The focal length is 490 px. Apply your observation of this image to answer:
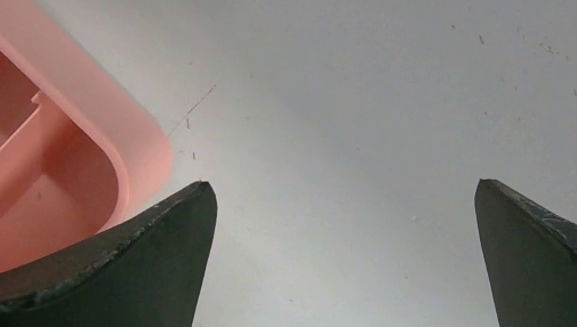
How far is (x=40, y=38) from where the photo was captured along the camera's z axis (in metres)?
0.259

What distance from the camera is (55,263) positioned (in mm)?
93

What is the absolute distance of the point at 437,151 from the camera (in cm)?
28.0

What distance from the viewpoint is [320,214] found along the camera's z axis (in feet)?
0.972

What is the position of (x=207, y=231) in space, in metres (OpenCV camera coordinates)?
(-0.023, 0.020, 0.150)

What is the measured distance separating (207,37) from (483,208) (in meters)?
0.202

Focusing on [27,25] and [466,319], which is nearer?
[27,25]

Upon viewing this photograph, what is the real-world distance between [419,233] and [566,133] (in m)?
0.104

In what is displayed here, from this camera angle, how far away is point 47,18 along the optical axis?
11.73 inches

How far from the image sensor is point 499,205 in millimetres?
122

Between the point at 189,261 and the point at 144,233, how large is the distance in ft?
0.093

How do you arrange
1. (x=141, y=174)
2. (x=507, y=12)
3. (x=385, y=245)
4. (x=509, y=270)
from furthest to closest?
(x=385, y=245), (x=507, y=12), (x=141, y=174), (x=509, y=270)

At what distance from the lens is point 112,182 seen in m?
0.305

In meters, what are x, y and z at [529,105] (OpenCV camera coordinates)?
(0.139, -0.033, 0.268)

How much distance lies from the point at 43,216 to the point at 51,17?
4.63 inches

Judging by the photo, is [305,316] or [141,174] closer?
[141,174]

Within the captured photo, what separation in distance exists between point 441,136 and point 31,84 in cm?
24.0

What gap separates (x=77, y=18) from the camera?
296 millimetres

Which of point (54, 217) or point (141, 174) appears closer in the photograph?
point (141, 174)

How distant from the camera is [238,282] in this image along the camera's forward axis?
0.310 metres

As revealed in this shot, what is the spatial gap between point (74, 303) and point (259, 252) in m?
0.227

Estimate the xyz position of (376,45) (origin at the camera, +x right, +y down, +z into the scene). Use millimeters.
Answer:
(51, -68, 275)

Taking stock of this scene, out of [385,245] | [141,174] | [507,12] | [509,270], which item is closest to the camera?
[509,270]
